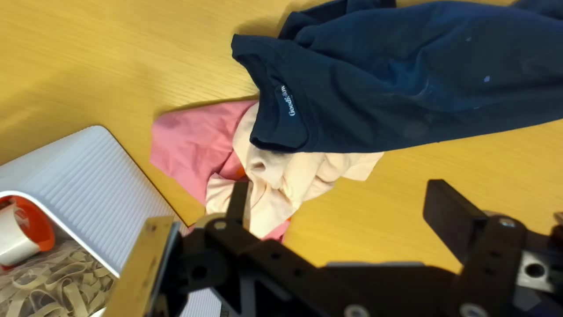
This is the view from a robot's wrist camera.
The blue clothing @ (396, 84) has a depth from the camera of 0.320 m.
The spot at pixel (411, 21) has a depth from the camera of 0.313 m.
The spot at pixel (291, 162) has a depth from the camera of 0.375 m.
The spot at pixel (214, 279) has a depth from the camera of 0.116 m.
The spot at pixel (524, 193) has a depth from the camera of 0.468 m.
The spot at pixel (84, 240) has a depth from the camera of 0.355 m.
